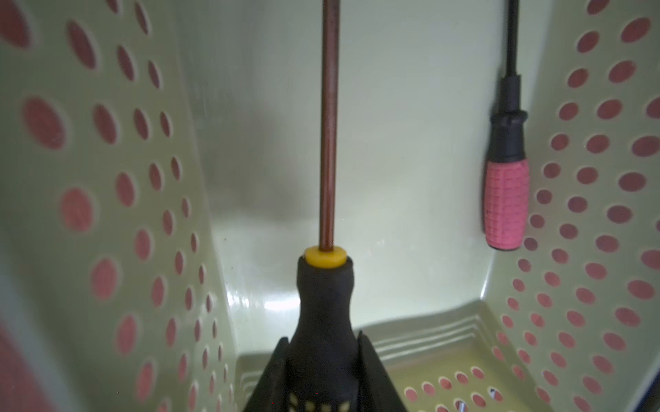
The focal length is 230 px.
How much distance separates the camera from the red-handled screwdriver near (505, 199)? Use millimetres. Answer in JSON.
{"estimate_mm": 137}

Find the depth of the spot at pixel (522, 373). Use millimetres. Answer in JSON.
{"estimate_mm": 159}

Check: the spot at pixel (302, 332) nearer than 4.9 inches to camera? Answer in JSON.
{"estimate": true}

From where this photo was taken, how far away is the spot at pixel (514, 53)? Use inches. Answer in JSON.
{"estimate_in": 4.7}

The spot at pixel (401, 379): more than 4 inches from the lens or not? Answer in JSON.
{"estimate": true}

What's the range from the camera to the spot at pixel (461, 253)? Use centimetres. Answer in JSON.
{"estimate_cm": 16.7}

